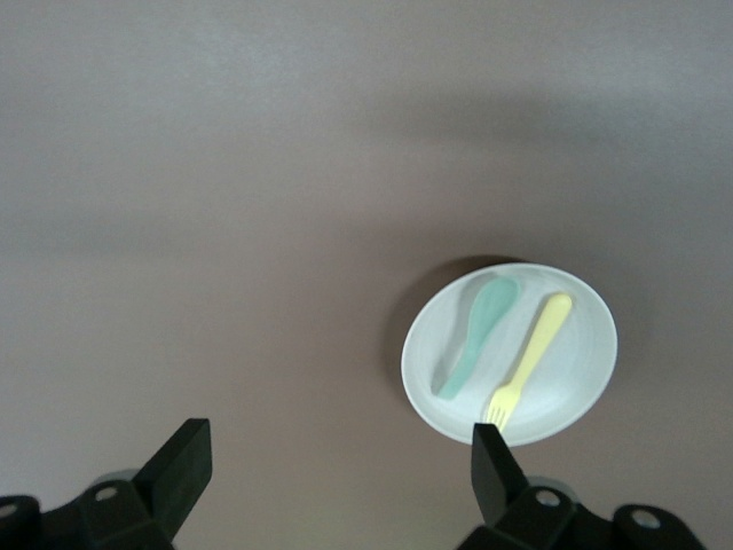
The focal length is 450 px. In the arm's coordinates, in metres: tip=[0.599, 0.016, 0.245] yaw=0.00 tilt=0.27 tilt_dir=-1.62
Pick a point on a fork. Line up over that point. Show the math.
Fork: at (556, 309)
Where the gripper would land: (361, 251)
Error right in the picture ≈ 0.178 m
Error up in the picture ≈ -0.056 m
Picture right, in the arm's axes = (cos(yaw), sin(yaw)) = (cos(0.00), sin(0.00)) = (1.000, 0.000)
Picture up, in the arm's axes = (-sin(yaw), cos(yaw)) = (0.000, 1.000)
Move = error right × picture right + error up × picture up = 0.178 × (1.000, 0.000) + (-0.056) × (0.000, 1.000) = (0.178, -0.056) m
Target = tip + move = (0.599, 0.016) + (0.178, -0.056) = (0.777, -0.040) m
Length of the move = √(0.178² + (-0.056)²) = 0.187 m
Lined up already (within 0.02 m)? 0.187 ≥ 0.02, so no
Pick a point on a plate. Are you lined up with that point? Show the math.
Plate: at (570, 377)
Where the gripper would land: (361, 251)
Error right in the picture ≈ 0.206 m
Error up in the picture ≈ -0.133 m
Picture right, in the arm's axes = (cos(yaw), sin(yaw)) = (cos(0.00), sin(0.00)) = (1.000, 0.000)
Picture up, in the arm's axes = (-sin(yaw), cos(yaw)) = (0.000, 1.000)
Move = error right × picture right + error up × picture up = 0.206 × (1.000, 0.000) + (-0.133) × (0.000, 1.000) = (0.206, -0.133) m
Target = tip + move = (0.599, 0.016) + (0.206, -0.133) = (0.805, -0.117) m
Length of the move = √(0.206² + (-0.133)²) = 0.245 m
Lined up (within 0.02 m)? 0.245 ≥ 0.02, so no
